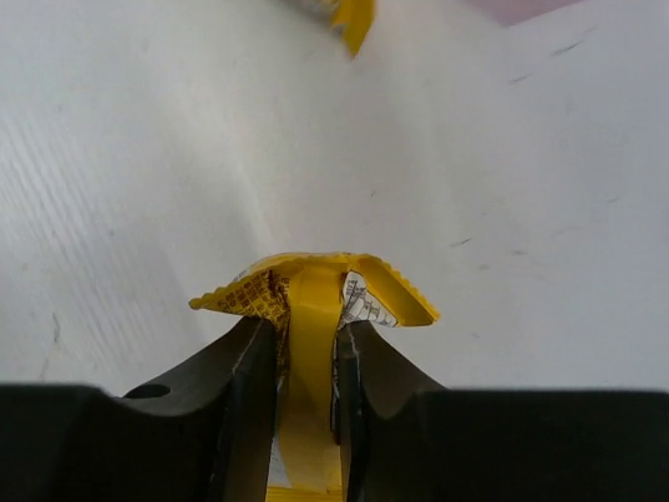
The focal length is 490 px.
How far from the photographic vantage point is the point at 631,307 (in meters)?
0.338

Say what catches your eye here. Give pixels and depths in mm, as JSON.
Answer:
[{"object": "yellow candy bag", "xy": [313, 368], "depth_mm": 122}]

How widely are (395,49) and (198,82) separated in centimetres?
10.2

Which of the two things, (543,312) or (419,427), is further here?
(543,312)

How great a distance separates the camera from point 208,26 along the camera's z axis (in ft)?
0.746

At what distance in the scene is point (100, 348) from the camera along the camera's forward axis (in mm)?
247

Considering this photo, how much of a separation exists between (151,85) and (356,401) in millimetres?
197

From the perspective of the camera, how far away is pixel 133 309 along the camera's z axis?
247 millimetres

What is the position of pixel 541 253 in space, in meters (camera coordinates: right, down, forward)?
(0.130, 0.002, 0.307)

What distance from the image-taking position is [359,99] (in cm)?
25.4

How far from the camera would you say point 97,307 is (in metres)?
0.242

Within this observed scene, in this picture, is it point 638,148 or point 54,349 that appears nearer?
point 54,349

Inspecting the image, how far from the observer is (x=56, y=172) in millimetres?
224

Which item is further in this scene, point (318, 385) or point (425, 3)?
point (425, 3)

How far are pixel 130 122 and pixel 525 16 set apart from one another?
0.217 meters

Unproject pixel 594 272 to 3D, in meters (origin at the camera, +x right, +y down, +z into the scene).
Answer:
(0.172, 0.014, 0.322)

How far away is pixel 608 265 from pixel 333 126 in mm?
210

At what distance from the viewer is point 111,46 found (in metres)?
0.218
